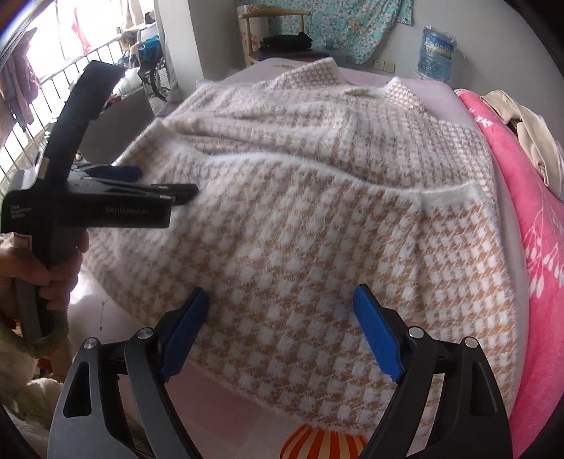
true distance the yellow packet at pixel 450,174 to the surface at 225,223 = not found
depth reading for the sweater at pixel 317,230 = 13 cm
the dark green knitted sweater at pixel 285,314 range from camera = dark green knitted sweater not visible
